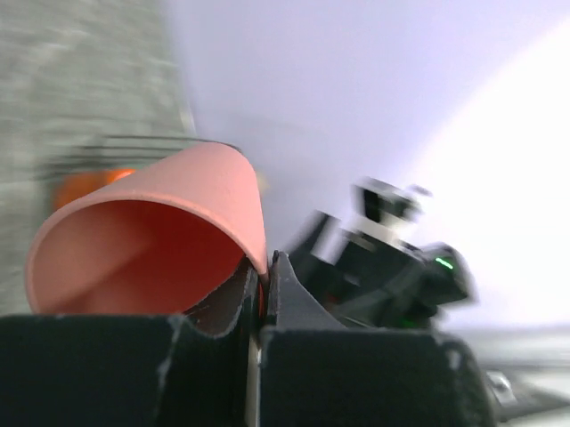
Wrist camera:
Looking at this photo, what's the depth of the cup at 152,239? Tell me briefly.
18 cm from the camera.
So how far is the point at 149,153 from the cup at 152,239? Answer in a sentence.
That's roughly 53 cm.
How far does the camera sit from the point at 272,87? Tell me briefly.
77 cm from the camera.
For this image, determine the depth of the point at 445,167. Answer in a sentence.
That's 75 cm.
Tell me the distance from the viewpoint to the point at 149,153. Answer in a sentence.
It's about 66 cm away.
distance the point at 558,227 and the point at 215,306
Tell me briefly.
Looks like 92 cm.
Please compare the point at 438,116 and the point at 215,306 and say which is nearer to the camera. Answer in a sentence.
The point at 215,306 sits closer.
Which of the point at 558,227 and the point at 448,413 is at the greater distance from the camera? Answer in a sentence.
The point at 558,227 sits farther back.
